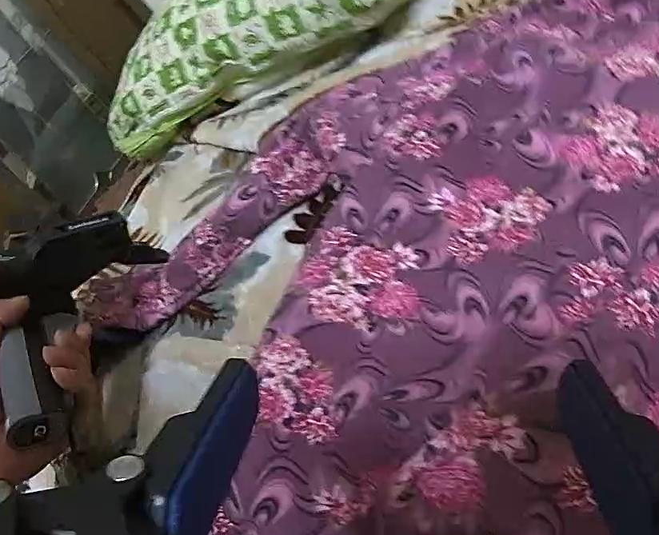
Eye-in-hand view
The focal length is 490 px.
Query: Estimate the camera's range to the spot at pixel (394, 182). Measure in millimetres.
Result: roughly 291 millimetres
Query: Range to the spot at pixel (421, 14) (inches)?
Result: roughly 19.5 inches
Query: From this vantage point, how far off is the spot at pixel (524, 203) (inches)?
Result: roughly 9.9 inches
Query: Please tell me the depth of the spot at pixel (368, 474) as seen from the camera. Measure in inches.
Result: roughly 8.1 inches
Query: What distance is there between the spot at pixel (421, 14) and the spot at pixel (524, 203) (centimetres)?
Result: roughly 34.9 centimetres
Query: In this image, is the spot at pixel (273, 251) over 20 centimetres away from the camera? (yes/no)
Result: yes
